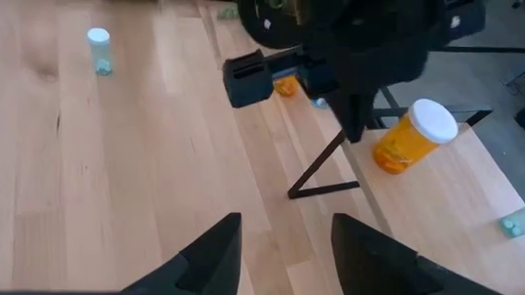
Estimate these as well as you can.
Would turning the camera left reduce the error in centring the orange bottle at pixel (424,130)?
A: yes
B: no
B: no
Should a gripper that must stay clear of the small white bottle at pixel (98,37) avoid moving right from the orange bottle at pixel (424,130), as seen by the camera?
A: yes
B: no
B: no
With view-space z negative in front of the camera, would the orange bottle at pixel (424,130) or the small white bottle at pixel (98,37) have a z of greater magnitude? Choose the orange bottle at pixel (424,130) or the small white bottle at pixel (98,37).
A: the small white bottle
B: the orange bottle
A: the small white bottle
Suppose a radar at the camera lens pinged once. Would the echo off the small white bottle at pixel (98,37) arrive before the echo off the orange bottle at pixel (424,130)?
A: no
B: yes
A: no
